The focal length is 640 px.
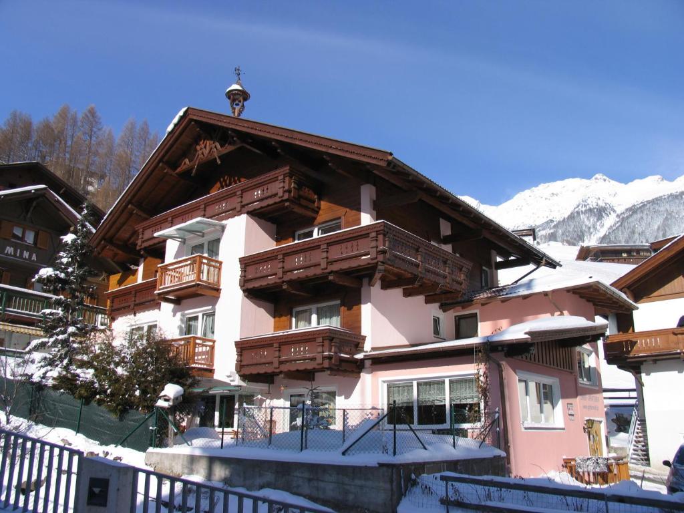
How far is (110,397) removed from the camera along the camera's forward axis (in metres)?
18.9

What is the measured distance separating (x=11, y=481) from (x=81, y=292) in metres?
17.6

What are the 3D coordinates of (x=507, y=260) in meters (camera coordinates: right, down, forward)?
(7.61, 0.17, 29.39)

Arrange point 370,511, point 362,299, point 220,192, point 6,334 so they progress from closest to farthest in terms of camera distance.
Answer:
point 370,511 → point 362,299 → point 220,192 → point 6,334

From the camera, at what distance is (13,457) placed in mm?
9172

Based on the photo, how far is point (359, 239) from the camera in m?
19.6

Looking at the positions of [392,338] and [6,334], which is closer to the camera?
[392,338]

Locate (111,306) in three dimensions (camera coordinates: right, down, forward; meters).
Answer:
(-10.78, 2.32, 29.80)

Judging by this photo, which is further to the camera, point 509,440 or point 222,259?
point 222,259

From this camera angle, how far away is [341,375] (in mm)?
20266

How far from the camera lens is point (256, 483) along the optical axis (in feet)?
46.8

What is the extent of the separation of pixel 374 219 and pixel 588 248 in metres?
65.4

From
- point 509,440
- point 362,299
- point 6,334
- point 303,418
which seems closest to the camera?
point 303,418

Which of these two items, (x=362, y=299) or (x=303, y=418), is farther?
(x=362, y=299)

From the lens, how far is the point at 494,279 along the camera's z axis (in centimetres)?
2827

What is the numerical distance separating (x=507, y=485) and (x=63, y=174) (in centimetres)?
7530

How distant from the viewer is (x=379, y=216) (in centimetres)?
2167

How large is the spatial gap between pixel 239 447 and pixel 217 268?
30.8ft

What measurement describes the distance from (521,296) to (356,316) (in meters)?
6.17

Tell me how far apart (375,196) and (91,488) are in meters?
15.1

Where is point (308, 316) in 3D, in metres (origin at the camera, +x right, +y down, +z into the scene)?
(-1.20, 2.12, 22.62)

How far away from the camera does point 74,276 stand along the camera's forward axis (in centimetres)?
2567

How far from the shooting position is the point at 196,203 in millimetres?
25953
